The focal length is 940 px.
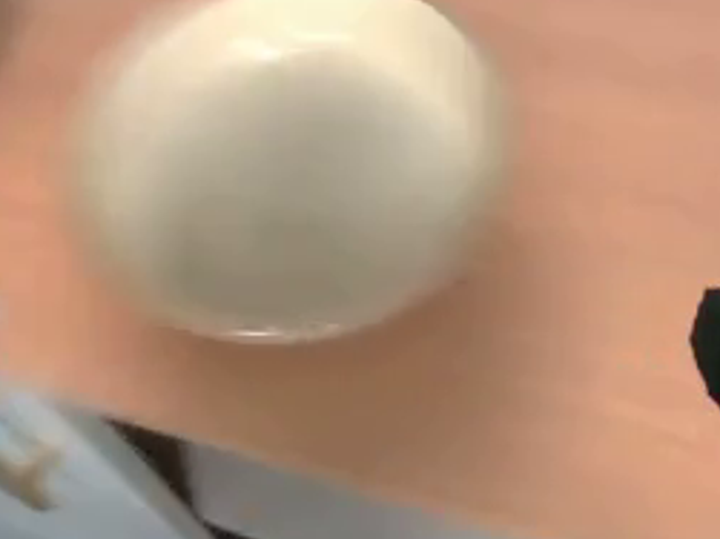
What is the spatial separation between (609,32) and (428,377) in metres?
0.144

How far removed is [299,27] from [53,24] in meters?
0.110

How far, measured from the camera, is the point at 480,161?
310 millimetres

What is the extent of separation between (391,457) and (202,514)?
1.313 ft

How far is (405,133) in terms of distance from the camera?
334 millimetres

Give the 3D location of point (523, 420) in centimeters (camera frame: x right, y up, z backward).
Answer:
(4.8, -4.6, -28.5)

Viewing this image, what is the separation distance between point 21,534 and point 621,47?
95.7 centimetres

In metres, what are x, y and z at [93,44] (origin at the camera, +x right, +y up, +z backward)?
(-0.108, 0.090, -0.376)

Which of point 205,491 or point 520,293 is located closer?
point 520,293

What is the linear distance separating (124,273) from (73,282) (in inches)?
1.49

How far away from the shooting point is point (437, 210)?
0.312 meters

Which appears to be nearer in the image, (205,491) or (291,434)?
(291,434)

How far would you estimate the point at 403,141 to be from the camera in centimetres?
33.2

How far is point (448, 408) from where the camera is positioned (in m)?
0.289

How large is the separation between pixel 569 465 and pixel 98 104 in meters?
0.196

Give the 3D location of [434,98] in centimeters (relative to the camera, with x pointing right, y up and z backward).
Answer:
(2.5, 5.9, -33.3)

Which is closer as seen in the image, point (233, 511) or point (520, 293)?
point (520, 293)

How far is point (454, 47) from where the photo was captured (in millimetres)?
325

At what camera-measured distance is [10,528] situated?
3.499ft

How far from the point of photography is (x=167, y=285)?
0.300 meters

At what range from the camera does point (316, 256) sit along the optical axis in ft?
1.028
